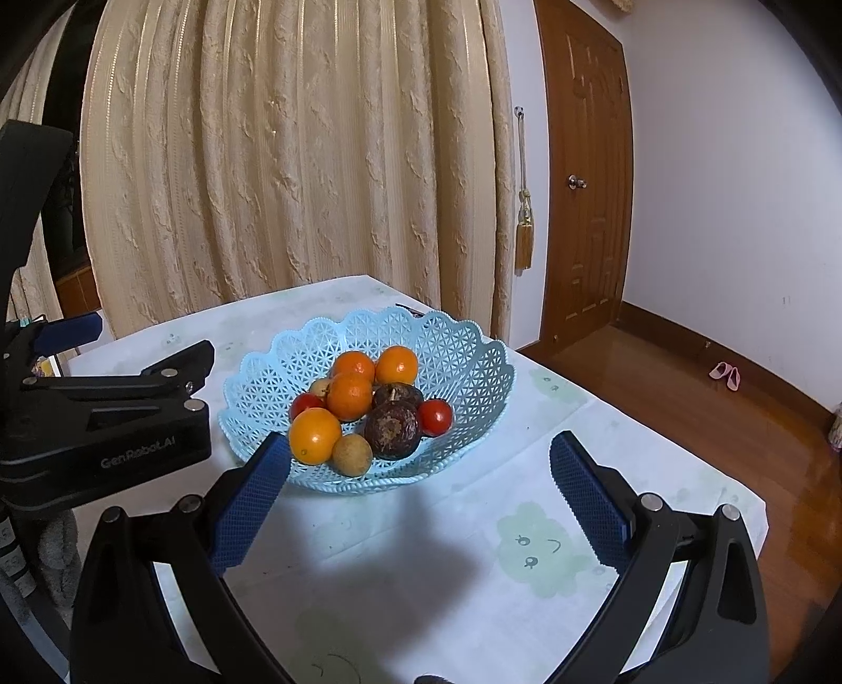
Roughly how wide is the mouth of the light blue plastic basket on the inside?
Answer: 20 centimetres.
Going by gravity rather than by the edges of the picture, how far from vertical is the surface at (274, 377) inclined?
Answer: 37°.
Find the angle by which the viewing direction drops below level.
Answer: 28°.
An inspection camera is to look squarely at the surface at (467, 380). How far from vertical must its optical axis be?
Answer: 47°.
